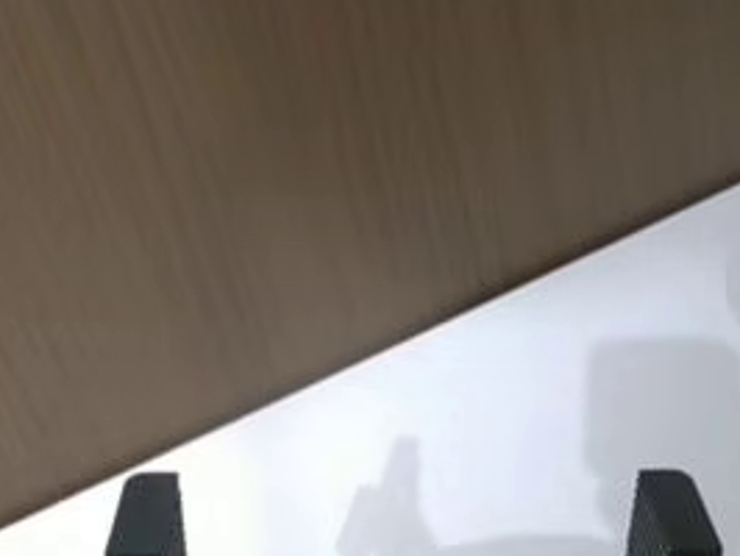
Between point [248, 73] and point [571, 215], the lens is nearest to point [248, 73].
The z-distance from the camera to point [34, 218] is 0.351 m.
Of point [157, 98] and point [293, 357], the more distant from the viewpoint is point [293, 357].
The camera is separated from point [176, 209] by 0.372 m.
